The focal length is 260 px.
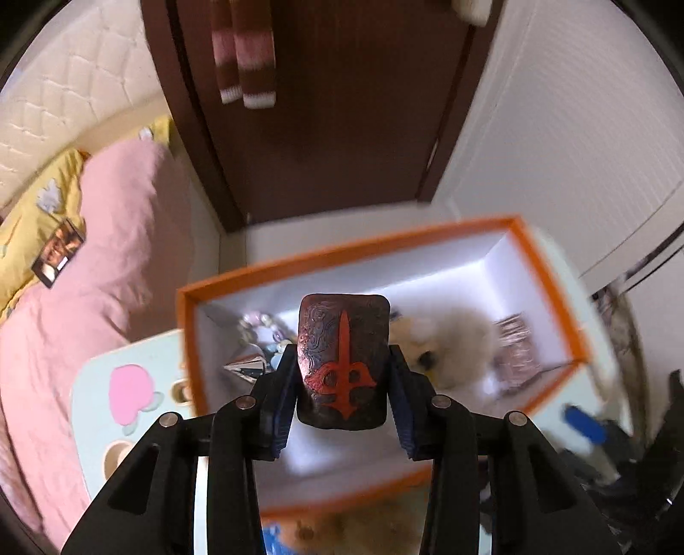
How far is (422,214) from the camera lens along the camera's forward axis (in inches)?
38.16

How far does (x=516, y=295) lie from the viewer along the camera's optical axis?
0.595 feet

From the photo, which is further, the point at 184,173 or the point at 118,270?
the point at 184,173

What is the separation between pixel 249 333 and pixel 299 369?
84mm

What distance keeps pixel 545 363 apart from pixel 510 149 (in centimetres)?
63.6

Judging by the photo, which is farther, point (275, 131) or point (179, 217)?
point (275, 131)

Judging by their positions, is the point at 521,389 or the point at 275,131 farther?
the point at 275,131

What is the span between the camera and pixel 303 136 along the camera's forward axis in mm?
623

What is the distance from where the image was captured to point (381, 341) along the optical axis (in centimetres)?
10.3

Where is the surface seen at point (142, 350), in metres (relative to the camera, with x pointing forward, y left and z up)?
(0.174, 0.169, -0.055)

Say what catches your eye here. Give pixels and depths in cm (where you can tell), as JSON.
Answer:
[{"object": "orange box", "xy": [188, 342], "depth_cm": 12.6}, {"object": "fluffy toy", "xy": [449, 342]}, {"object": "dark red-marked case", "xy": [344, 363], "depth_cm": 9.9}]

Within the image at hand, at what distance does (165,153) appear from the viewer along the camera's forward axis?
448 mm

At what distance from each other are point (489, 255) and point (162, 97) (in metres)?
0.700

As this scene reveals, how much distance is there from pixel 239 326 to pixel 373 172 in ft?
2.511

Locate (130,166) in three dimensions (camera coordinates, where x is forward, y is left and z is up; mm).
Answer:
(375, 439, 252)

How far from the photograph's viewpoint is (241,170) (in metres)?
0.675

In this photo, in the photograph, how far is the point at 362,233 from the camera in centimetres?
92.3

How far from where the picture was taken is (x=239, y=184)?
72.2 centimetres
